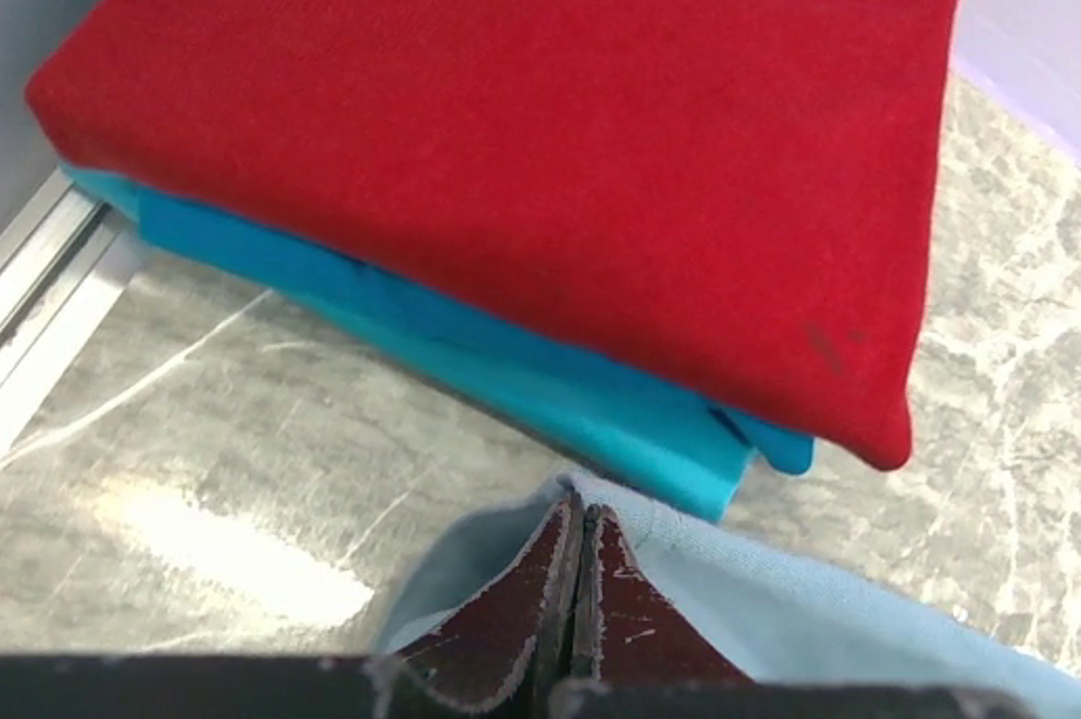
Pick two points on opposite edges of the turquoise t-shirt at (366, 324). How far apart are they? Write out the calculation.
Actual span ~ 20.0 cm
Opposite edges: (139, 235), (743, 472)
Span in the image = sqrt((743 - 139)**2 + (472 - 235)**2) = 649 px
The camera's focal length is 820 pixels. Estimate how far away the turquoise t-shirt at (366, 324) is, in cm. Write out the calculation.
Depth = focal length * actual span / span in the image = 820 * 20.0 / 649 = 25.3 cm
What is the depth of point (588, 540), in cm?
12.2
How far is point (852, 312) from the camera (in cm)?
24.0
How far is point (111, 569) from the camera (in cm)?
22.1
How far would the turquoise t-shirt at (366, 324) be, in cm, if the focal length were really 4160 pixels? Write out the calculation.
Depth = focal length * actual span / span in the image = 4160 * 20.0 / 649 = 128.2 cm
